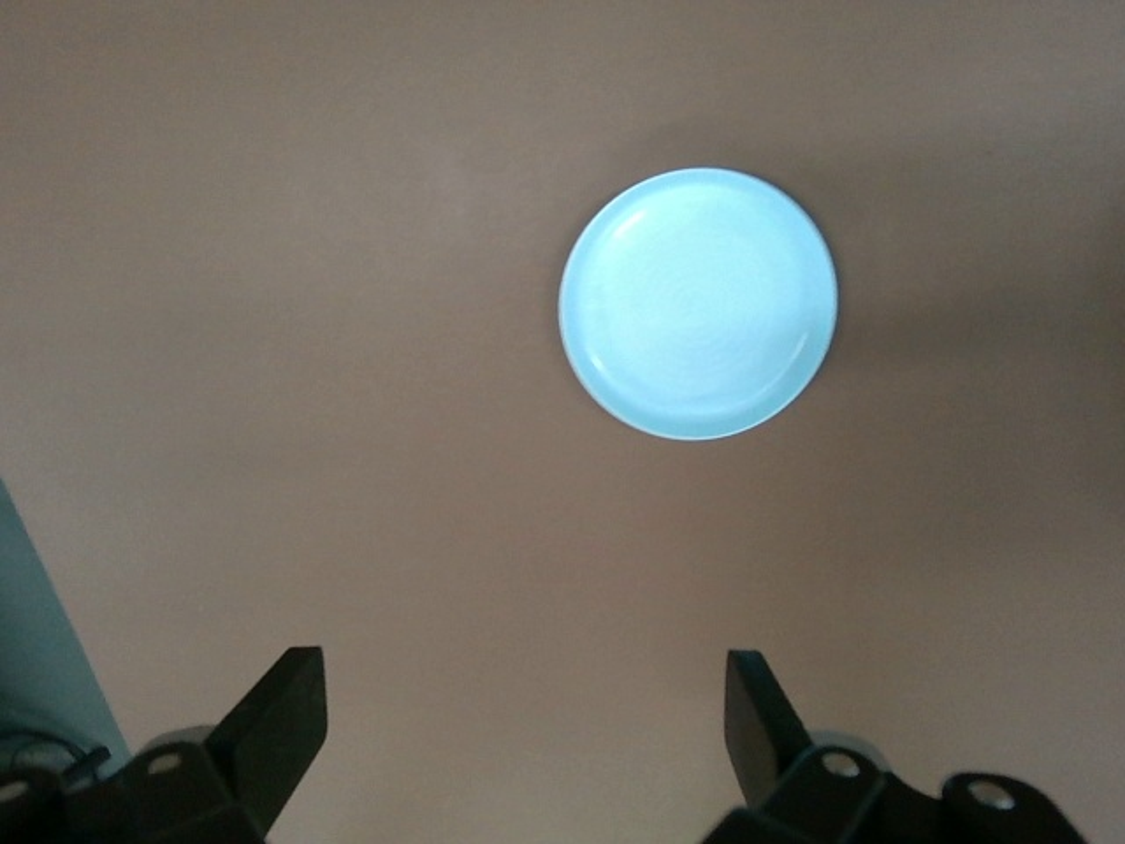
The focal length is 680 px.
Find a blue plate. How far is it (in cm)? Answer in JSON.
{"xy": [696, 298], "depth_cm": 47.8}
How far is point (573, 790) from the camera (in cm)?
65.1
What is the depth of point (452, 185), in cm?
48.6
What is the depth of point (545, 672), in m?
0.611
